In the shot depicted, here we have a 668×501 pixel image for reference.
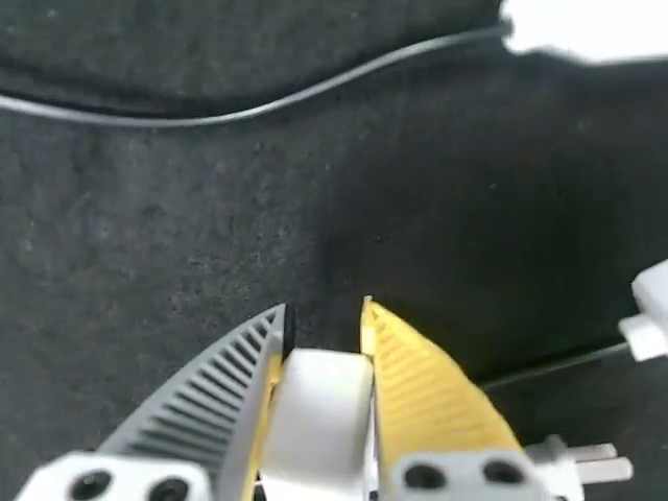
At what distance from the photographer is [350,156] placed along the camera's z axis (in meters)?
0.113

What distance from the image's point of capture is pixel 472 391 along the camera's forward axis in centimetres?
9.3

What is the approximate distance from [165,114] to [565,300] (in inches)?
4.47

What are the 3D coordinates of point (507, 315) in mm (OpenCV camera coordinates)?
(52, 20, 133)

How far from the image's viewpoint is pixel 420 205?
0.118m

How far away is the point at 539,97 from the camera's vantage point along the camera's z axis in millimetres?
106

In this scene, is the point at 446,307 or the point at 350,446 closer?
the point at 350,446

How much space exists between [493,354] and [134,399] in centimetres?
11.1

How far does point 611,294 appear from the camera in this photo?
0.423 feet

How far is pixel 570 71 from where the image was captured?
0.103 meters

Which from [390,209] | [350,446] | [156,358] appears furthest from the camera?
[156,358]

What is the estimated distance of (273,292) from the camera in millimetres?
131

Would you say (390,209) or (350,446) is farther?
(390,209)

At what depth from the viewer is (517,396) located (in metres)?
0.146

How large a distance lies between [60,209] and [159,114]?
0.123 ft

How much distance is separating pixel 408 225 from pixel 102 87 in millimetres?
78

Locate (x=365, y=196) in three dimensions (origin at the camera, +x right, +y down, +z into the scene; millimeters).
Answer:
(11, -12, 117)
